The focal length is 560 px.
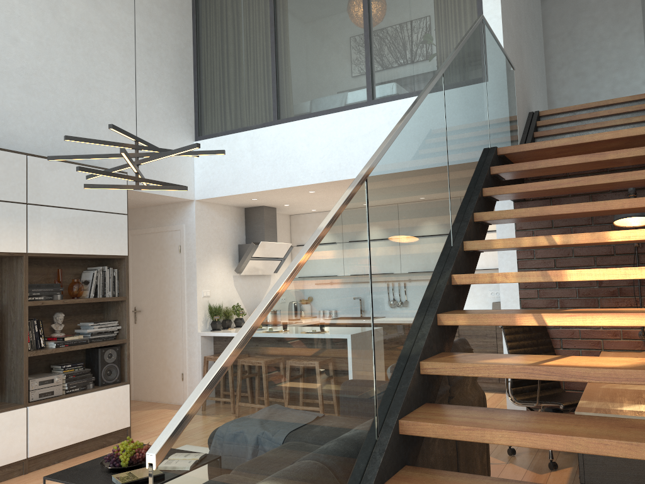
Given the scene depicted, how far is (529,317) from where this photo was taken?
90.6 inches

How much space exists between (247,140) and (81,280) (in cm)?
233

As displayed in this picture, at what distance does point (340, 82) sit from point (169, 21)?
7.39ft

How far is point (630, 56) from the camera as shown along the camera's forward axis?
8.06 meters

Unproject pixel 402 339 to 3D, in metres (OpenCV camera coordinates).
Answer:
(0.32, 0.39, 2.24)

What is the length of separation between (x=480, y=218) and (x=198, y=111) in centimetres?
448

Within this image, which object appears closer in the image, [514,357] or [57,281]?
[514,357]

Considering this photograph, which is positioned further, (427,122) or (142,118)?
(142,118)

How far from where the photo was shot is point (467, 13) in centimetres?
514

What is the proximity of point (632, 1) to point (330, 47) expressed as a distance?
5.15m

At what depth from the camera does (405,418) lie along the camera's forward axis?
206cm

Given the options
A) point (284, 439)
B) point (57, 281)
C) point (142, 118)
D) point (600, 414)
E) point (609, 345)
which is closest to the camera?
point (284, 439)

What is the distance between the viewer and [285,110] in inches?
240

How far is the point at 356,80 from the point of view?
5.67m

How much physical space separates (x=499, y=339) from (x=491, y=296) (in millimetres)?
786

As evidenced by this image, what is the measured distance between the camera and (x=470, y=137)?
11.2ft

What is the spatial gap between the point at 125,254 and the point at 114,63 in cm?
201

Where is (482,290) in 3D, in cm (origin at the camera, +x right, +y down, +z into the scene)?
(209, 64, 728)

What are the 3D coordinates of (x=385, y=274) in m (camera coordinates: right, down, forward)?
(0.24, 0.12, 2.13)

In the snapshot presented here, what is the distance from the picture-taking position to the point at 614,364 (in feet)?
6.60

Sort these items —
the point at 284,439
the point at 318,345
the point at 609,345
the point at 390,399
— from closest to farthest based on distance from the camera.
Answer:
the point at 284,439 → the point at 318,345 → the point at 390,399 → the point at 609,345

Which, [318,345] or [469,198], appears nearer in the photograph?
[318,345]

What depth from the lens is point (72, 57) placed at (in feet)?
17.3
